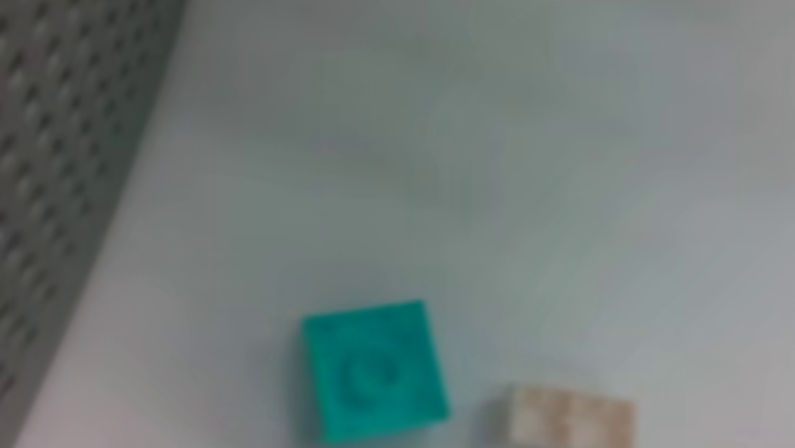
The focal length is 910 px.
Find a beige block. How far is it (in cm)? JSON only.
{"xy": [568, 423], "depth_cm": 22.7}
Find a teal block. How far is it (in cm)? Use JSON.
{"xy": [374, 369], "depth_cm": 22.7}
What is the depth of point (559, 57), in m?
0.28
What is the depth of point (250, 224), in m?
0.24
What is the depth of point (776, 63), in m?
0.29
